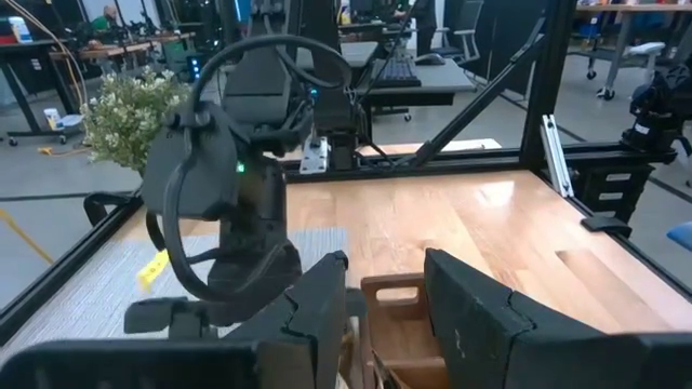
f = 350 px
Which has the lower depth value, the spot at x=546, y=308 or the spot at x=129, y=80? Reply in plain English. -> Going with the spot at x=546, y=308.
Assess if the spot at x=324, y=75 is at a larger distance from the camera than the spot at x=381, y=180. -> No
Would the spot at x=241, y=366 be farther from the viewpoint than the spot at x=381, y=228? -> No
